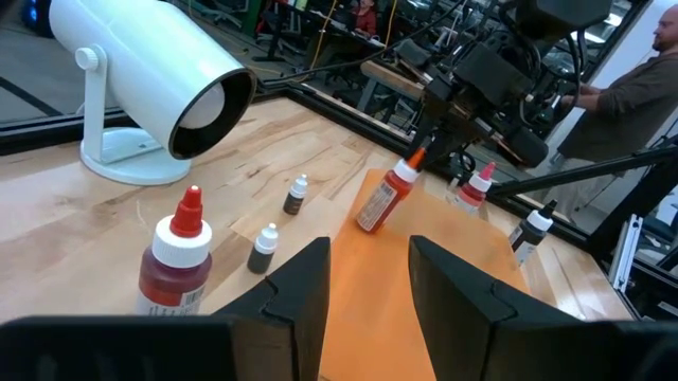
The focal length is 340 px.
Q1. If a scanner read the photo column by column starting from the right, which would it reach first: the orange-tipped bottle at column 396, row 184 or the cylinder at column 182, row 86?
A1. the orange-tipped bottle

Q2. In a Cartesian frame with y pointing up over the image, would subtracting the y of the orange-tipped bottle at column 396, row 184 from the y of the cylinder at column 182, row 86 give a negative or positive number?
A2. positive

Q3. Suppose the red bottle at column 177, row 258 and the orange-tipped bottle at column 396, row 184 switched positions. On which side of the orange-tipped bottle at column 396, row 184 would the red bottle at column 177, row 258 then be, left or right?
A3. right

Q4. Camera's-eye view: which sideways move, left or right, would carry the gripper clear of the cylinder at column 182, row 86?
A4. right

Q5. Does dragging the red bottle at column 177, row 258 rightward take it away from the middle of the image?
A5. no

